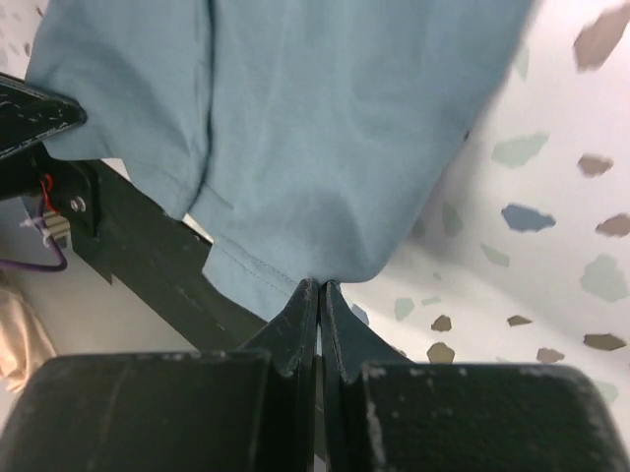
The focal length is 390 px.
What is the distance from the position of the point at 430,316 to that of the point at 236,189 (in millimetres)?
132

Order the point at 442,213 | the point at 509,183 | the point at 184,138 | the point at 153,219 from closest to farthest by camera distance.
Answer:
the point at 509,183 → the point at 442,213 → the point at 184,138 → the point at 153,219

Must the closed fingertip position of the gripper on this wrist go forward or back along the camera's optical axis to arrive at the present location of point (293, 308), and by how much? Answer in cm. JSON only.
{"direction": "back", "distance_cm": 3.8}

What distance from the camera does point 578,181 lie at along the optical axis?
0.469 feet

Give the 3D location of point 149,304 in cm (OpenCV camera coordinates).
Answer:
(-15.8, 5.7, 35.0)

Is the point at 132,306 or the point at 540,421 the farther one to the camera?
the point at 132,306

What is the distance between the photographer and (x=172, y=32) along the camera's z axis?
0.686ft

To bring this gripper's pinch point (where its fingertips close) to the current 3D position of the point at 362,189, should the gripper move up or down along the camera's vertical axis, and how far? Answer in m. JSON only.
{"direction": "up", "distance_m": 0.042}

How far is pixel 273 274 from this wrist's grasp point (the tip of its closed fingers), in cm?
6.9

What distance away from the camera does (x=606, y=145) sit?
13.4 centimetres

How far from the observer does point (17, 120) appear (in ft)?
0.706

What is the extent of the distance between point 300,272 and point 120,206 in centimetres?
20.9

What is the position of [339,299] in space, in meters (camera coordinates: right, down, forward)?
(0.005, 0.018, 0.119)

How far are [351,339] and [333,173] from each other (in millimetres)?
113

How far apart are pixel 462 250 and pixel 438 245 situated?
0.036 feet

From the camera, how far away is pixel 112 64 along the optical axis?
22.9 cm

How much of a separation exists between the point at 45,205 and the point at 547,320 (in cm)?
46.3

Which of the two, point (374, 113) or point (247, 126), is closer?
point (374, 113)

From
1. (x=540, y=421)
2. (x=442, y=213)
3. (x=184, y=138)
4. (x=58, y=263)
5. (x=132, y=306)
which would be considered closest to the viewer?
(x=540, y=421)

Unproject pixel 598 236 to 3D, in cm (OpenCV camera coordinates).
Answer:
(10.5, -0.2, 14.6)

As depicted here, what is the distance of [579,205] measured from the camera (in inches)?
5.72

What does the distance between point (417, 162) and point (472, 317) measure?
81mm

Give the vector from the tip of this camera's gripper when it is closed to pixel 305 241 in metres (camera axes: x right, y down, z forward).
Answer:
(-0.007, -0.018, 0.045)

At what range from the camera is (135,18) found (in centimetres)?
21.6

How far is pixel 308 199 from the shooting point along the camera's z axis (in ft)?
0.641

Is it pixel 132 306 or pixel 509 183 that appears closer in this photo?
pixel 509 183

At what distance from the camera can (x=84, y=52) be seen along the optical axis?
0.748ft
